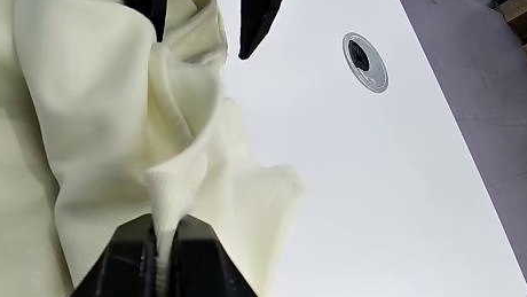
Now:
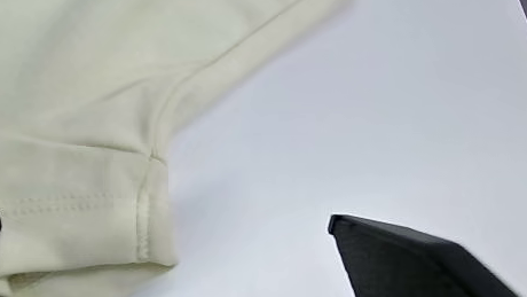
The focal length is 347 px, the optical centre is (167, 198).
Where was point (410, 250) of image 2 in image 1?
on the gripper
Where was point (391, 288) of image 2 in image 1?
on the gripper
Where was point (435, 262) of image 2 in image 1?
on the gripper
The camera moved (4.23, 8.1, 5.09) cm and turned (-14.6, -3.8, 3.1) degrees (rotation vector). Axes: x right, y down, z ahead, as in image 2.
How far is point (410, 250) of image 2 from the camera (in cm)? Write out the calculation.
Same point in image 1: it moves with the camera, so can't triangulate
Depth by eye ≈ 6.6 cm
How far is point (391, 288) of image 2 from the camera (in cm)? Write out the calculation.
Same point in image 1: it moves with the camera, so can't triangulate
Depth by eye ≈ 7.3 cm
